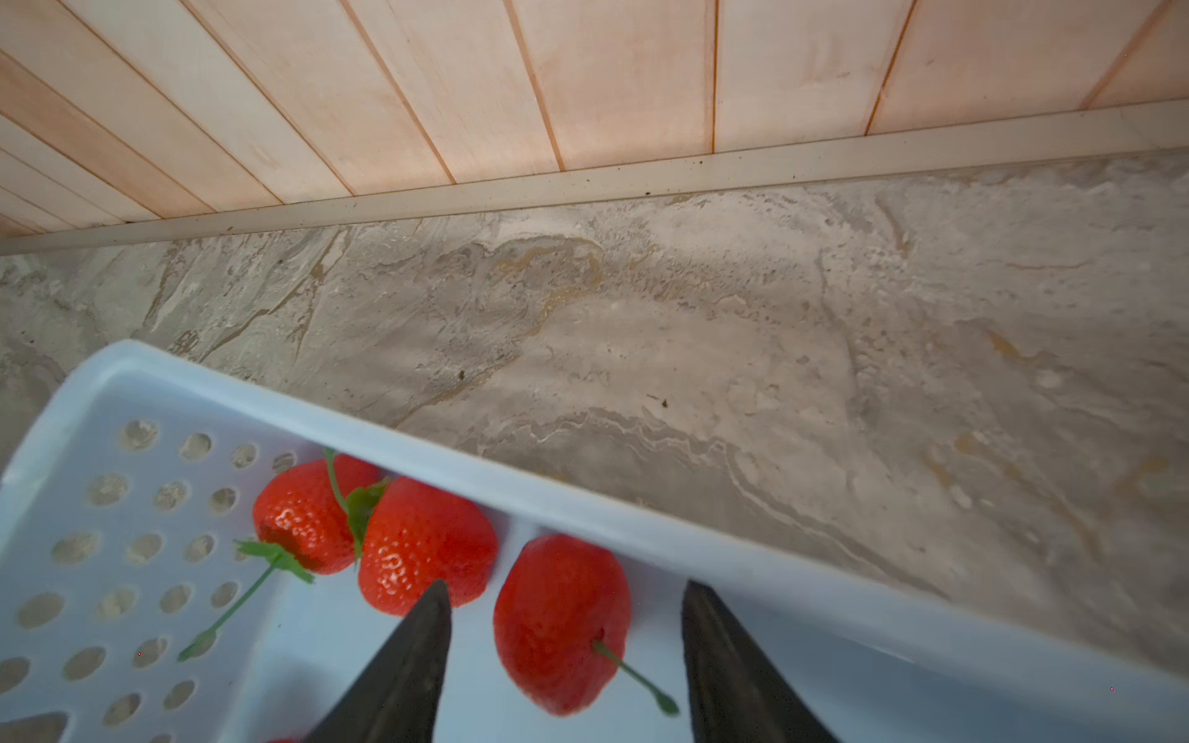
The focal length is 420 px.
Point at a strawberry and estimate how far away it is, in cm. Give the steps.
Pixel: (431, 535)
Edges: (365, 534), (488, 575)
Size in the image = √((488 − 365)² + (575 − 534)²) = 130 px
Physical size ≈ 3.9 cm
Distance = focal length × physical size / size in the image = 420 × 3.9 / 130 = 12.6 cm
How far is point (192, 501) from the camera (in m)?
0.133
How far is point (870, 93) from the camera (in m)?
0.170
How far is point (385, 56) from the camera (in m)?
0.199
